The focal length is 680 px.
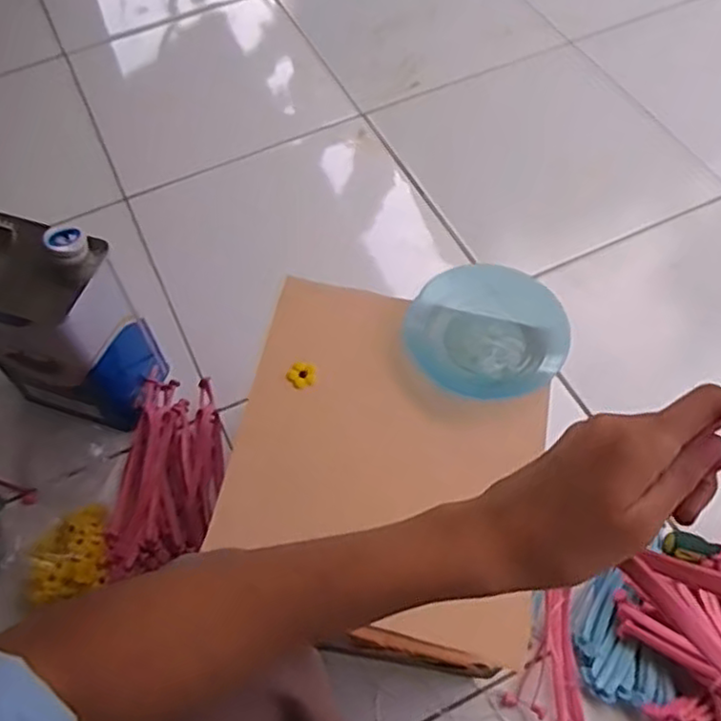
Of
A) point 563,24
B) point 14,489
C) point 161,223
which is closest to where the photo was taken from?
point 14,489

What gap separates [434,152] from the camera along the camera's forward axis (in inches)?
44.22

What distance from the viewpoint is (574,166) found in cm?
111.5

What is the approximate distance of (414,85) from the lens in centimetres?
109.0

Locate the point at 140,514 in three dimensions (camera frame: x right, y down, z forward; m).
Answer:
(-0.233, 0.162, 0.711)

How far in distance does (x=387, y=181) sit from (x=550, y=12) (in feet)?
2.251

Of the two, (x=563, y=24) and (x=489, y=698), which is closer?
(x=489, y=698)

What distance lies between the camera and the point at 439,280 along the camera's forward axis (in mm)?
584

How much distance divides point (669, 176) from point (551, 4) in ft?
1.850

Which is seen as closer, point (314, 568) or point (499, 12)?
point (314, 568)

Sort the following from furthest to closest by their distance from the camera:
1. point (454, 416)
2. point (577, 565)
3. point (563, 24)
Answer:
point (563, 24)
point (454, 416)
point (577, 565)

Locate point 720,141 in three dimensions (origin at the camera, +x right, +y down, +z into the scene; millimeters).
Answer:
(568, -348, 1100)

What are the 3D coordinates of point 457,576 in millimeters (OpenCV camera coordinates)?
(40, 90, 290)

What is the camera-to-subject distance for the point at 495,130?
3.651 ft

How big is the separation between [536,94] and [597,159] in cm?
14.2

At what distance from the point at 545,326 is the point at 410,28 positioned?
2.615ft

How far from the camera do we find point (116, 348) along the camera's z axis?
2.452 feet

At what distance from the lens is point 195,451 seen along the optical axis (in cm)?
77.3

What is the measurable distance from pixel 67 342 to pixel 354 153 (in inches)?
22.25

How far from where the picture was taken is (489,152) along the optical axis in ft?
3.690

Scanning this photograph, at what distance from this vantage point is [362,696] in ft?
2.159

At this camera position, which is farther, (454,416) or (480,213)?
(480,213)

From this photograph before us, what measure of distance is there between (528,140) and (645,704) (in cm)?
82.0
